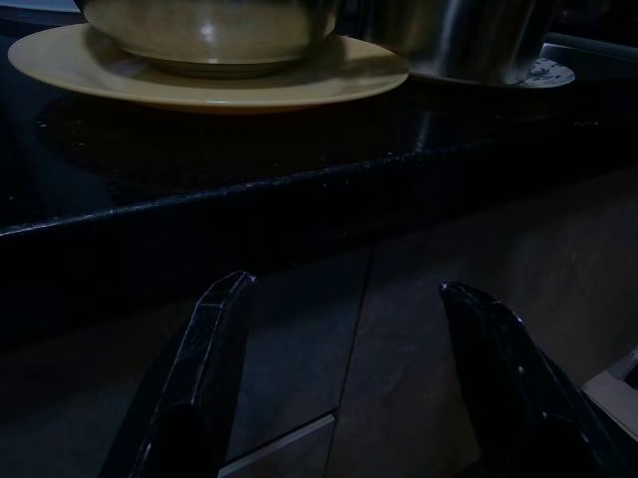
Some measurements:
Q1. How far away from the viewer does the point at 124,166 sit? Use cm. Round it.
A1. around 16 cm

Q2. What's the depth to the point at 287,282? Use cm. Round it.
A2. around 23 cm

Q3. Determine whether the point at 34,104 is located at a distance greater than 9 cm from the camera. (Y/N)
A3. Y

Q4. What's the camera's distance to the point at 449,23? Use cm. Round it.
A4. around 28 cm

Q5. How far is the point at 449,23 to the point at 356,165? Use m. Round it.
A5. around 0.17 m

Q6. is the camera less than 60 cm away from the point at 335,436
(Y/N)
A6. Y

